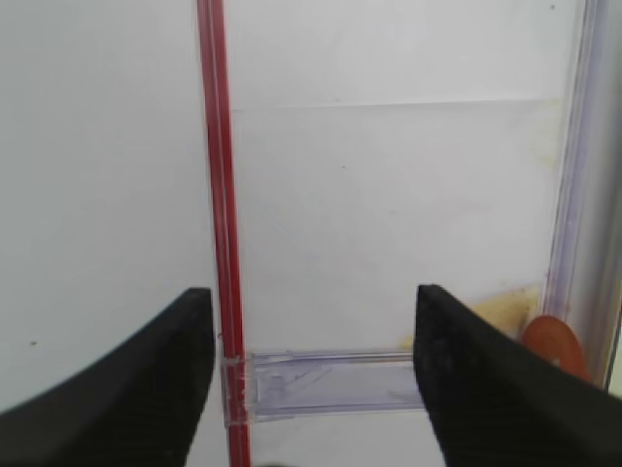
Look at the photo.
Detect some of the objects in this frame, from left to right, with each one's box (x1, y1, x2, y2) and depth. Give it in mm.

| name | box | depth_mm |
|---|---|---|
| clear plastic strip | [247, 352, 423, 421] | 255 |
| yellow object | [399, 286, 541, 349] | 248 |
| red oval object | [521, 315, 591, 382] | 225 |
| clear plastic strip | [543, 0, 607, 319] | 244 |

